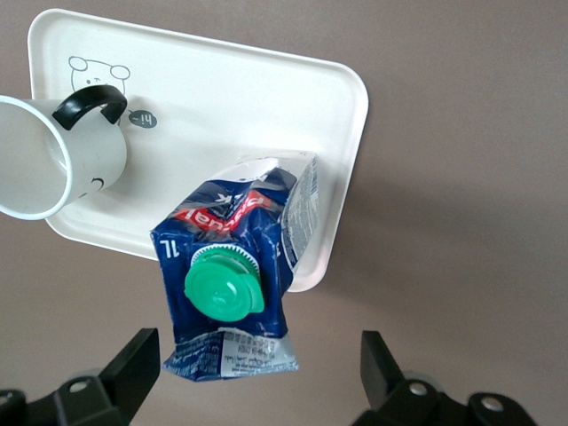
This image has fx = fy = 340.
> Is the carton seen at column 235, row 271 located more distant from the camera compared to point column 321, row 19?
No
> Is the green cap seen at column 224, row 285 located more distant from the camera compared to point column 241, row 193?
No
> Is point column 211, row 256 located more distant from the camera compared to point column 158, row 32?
No
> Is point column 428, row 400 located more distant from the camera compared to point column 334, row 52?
No
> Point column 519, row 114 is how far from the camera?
28.2 centimeters
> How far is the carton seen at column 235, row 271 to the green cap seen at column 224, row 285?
0.9 centimeters
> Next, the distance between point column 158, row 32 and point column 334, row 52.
15.1 centimeters
